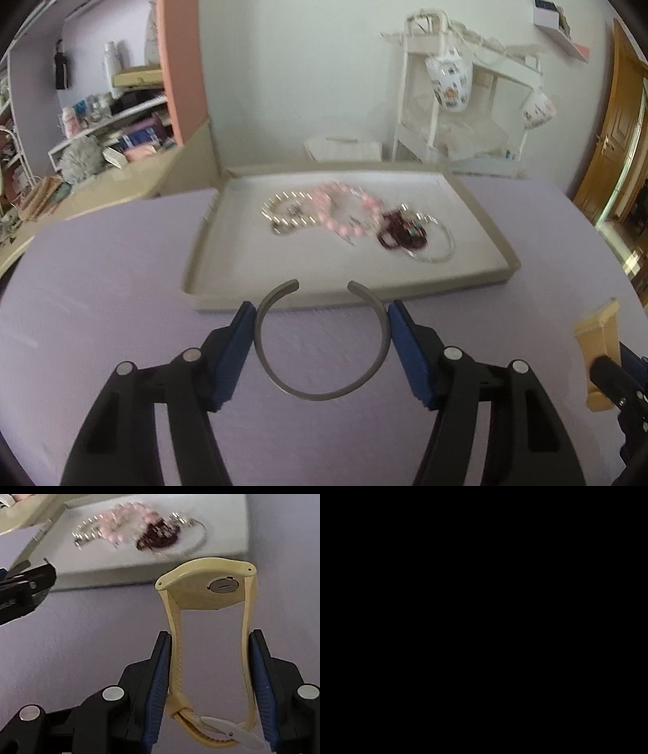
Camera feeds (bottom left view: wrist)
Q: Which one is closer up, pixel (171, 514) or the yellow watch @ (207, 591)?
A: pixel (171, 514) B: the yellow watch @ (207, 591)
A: B
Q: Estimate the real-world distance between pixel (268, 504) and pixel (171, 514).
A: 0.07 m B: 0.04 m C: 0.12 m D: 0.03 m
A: C
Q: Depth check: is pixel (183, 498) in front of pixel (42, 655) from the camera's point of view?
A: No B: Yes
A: A
